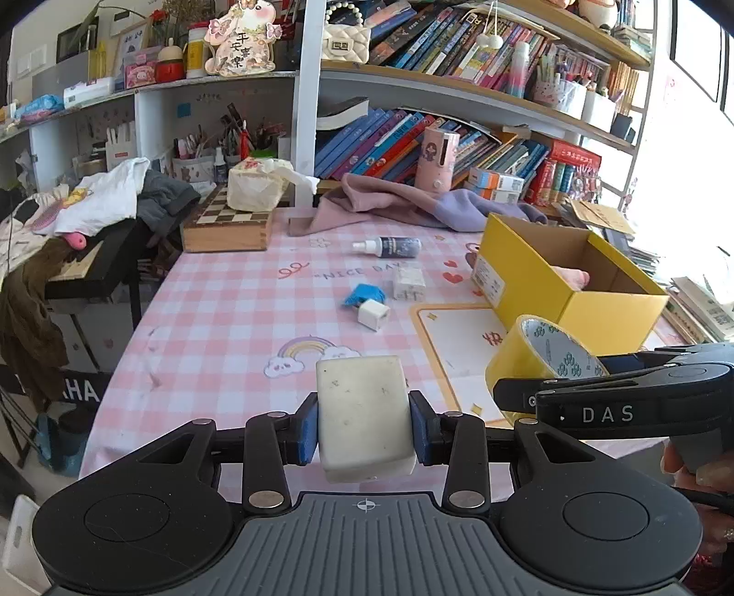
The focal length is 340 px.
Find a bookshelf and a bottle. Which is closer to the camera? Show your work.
Bookshelf: at (454, 91), depth ≈ 66.0 cm
Bottle: at (388, 247), depth ≈ 55.3 cm
Comparison: 55.3 < 66.0
Closer: bottle
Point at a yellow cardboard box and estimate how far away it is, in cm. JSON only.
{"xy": [615, 313], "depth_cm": 35.0}
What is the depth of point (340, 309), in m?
0.44
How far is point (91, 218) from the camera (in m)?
0.47
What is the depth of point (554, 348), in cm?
22.6
